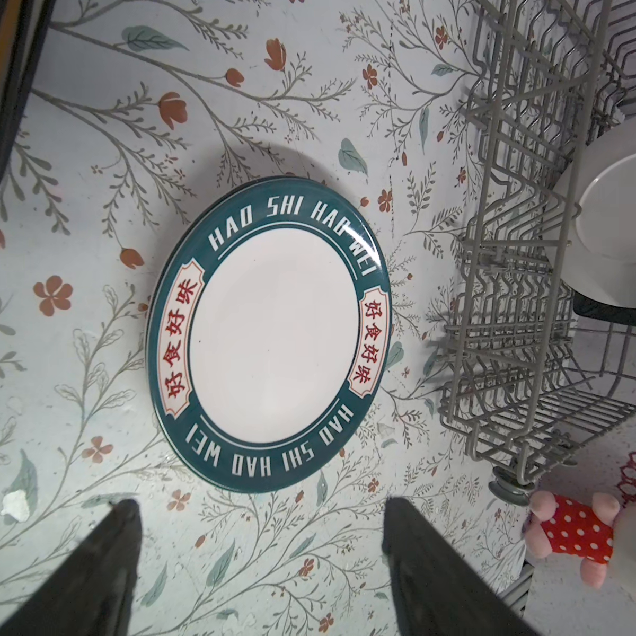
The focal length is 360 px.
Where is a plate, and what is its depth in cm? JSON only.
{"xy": [270, 319], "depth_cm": 21.9}
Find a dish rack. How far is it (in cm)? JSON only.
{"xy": [570, 67], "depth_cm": 37.1}
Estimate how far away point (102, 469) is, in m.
0.186
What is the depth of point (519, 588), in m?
0.079
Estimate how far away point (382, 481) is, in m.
0.326
